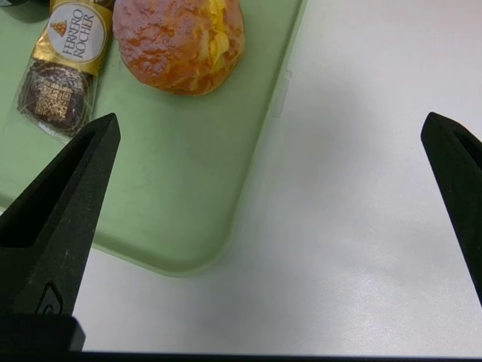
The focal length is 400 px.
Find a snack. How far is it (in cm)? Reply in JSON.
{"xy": [178, 24], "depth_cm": 20.5}
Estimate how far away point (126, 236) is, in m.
0.25
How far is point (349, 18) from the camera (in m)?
0.25
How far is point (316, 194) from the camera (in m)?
0.24
